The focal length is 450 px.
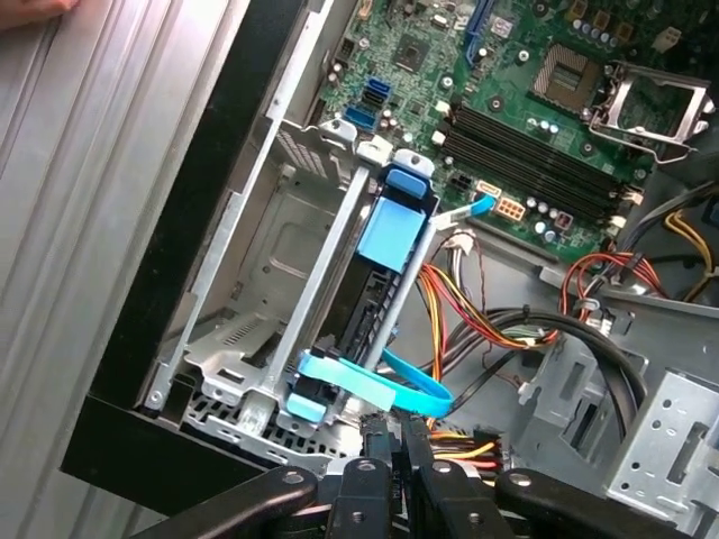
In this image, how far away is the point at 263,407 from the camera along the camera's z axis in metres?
0.20

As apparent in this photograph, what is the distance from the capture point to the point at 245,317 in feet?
1.05

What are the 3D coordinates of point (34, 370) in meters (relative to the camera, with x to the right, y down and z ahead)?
(-0.262, 0.077, 0.354)

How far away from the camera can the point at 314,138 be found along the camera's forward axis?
205 mm

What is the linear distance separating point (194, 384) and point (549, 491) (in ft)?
0.46

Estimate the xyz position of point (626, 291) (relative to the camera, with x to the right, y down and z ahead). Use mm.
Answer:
(183, 11, 302)

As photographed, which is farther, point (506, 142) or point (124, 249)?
point (124, 249)

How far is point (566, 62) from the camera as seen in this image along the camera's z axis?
32.5cm

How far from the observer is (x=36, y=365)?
0.35 meters

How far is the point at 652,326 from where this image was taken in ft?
0.86

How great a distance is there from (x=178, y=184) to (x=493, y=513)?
0.15 m

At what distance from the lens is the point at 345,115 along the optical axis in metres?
0.32

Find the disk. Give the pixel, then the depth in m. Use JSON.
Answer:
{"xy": [393, 236], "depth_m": 0.191}

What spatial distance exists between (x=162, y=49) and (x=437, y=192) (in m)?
0.24

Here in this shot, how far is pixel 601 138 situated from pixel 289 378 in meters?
0.29

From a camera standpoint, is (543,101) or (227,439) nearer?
(227,439)

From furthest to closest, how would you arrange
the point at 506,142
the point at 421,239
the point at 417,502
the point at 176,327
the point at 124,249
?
the point at 124,249 → the point at 506,142 → the point at 421,239 → the point at 176,327 → the point at 417,502

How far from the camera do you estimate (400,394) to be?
0.19 m
